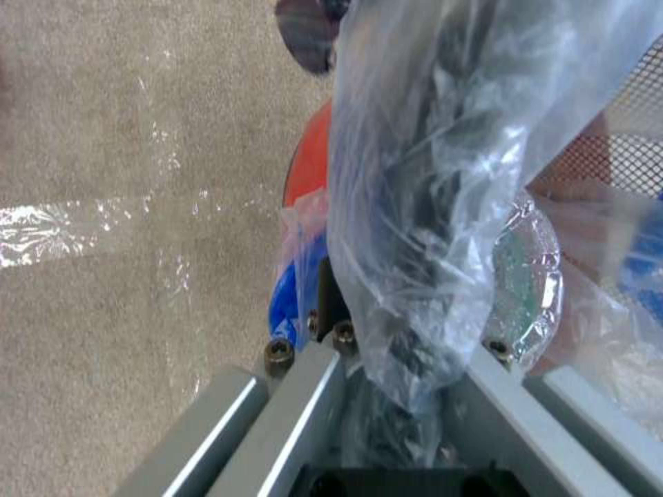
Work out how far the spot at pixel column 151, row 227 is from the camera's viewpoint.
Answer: Roughly 35.4 centimetres
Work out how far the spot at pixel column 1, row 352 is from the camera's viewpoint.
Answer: Roughly 30.7 centimetres
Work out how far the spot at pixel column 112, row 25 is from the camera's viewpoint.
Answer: Roughly 33.7 centimetres
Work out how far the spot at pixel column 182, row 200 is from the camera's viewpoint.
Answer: Roughly 36.6 centimetres
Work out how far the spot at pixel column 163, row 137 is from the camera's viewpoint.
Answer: Roughly 35.7 centimetres
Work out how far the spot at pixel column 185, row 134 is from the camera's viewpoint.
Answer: Roughly 36.5 centimetres
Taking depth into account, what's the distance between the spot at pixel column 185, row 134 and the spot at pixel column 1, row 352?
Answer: Roughly 22.7 centimetres
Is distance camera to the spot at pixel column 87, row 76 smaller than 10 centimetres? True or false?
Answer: False
